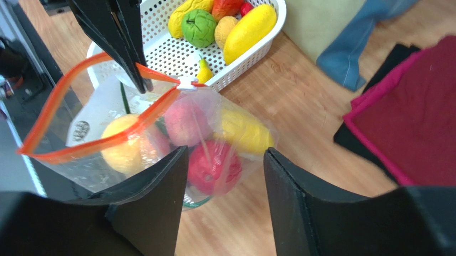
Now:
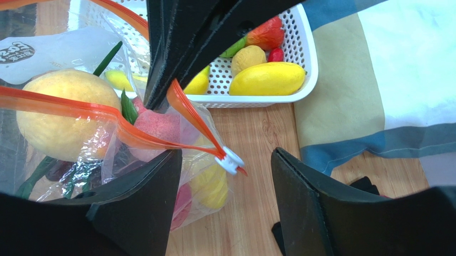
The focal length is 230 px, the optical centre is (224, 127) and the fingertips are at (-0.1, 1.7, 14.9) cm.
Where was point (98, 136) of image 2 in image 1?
[145, 145]
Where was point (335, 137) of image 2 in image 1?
[332, 33]
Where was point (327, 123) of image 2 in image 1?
[318, 28]
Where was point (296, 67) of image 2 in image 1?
[260, 7]
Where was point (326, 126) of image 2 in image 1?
[319, 31]
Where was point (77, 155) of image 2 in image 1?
[141, 164]
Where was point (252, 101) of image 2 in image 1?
[246, 58]
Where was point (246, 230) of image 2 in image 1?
[312, 154]
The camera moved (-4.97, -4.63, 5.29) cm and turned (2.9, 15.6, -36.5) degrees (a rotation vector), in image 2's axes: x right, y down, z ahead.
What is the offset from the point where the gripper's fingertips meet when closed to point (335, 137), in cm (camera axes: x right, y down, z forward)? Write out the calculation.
In image 1: (332, 33)
Lens distortion: small
With the camera's turn undone = (332, 33) rotated by (-2.9, -15.6, 36.5) degrees = (292, 109)
Disparity in x = 292 - 335 = -43 px
Pixels from centre = 292 - 224 = 68 px
Depth = (focal length · move right - pixels from centre · move ahead) / disparity = (230 · (-4.97) - 68 · 5.29) / (-43) = (-1143.1 - 359.72) / (-43) = -1502.82 / (-43) = 34.9 cm
Right of the camera = (x - centre x) · depth / focal length = (335 - 224) · 34.9 / 230 = 16.8 cm
Down from the camera = (y - centre y) · depth / focal length = (137 - 127) · 34.9 / 230 = 1.5 cm
From the fingertips = (right, down, depth) - fingertips = (16.8, 1.5, 34.9) - (-0.1, 1.7, 14.9) = (16.9, -0.2, 20.0) cm
Is that point where the fingertips would close? no
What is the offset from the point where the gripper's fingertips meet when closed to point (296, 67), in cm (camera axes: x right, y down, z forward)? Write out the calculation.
In image 1: (260, 7)
Lens distortion: small
With the camera's turn undone = (260, 7) rotated by (-2.9, -15.6, 36.5) degrees = (258, 49)
Disparity in x = 258 - 296 = -38 px
Pixels from centre = 258 - 224 = 34 px
Depth = (focal length · move right - pixels from centre · move ahead) / disparity = (230 · (-4.97) - 34 · 5.29) / (-38) = (-1143.1 - 179.86) / (-38) = -1322.96 / (-38) = 34.8 cm
Right of the camera = (x - centre x) · depth / focal length = (296 - 224) · 34.8 / 230 = 10.9 cm
Down from the camera = (y - centre y) · depth / focal length = (67 - 127) · 34.8 / 230 = -9.1 cm
From the fingertips = (right, down, depth) - fingertips = (10.9, -9.1, 34.8) - (-0.1, 1.7, 14.9) = (11.0, -10.8, 19.9) cm
Is that point where the fingertips would close? no
